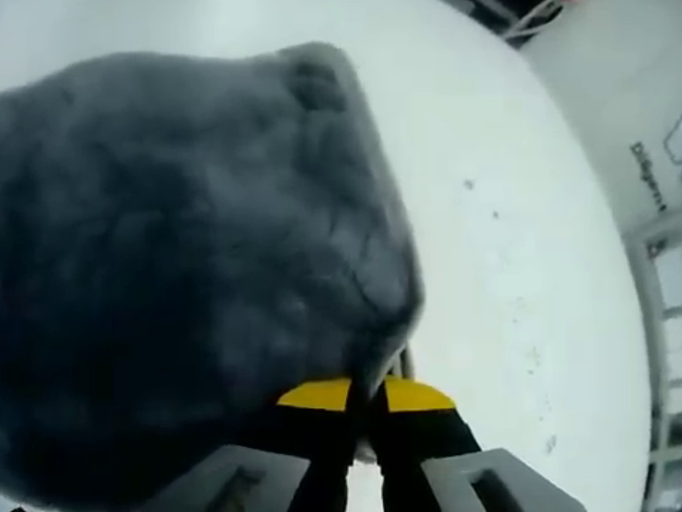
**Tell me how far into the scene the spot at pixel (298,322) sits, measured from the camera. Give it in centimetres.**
10.1

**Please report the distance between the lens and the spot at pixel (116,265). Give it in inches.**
3.2

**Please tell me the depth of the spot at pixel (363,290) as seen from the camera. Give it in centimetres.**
10.9

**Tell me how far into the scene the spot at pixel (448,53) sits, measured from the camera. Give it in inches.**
11.8

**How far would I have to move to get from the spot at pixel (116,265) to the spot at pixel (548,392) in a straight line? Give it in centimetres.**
28.0

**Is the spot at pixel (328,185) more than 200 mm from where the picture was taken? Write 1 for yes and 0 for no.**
0

